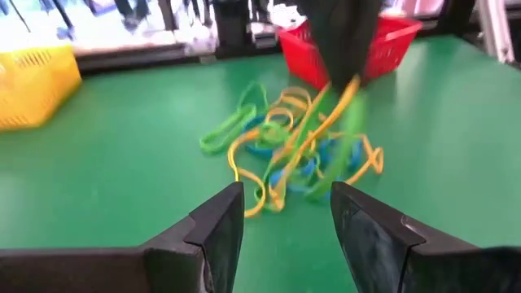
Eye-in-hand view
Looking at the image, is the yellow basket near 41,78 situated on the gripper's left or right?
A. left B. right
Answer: A
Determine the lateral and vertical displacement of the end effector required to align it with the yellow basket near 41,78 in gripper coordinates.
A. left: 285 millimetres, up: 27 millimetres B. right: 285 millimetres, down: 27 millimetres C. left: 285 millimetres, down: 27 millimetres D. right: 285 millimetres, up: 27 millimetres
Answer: A
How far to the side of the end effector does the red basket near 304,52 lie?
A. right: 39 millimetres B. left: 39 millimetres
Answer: A
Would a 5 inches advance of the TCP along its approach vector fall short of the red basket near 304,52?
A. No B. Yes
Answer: B
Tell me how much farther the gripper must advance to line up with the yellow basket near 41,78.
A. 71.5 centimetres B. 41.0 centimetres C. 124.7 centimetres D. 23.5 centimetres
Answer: D
